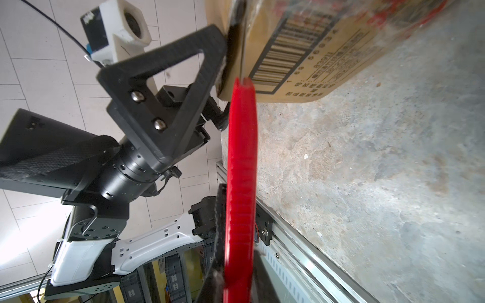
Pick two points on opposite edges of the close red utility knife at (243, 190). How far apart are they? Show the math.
Physical size: about 1.2 cm
Opposite edges: (226, 190), (255, 191)
Size in pixels = sqrt((255 - 226)^2 + (191 - 190)^2) = 29 px
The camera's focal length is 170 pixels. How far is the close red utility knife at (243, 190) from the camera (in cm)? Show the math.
Distance from the camera = focal length * physical size / size in pixels = 170 * 1.2 / 29 = 7.0 cm
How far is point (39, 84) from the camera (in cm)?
48.0
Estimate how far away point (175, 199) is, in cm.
71.1
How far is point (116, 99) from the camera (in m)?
0.105
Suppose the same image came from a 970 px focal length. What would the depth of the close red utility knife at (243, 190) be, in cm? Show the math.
Distance from the camera = focal length * physical size / size in pixels = 970 * 1.2 / 29 = 40.1 cm
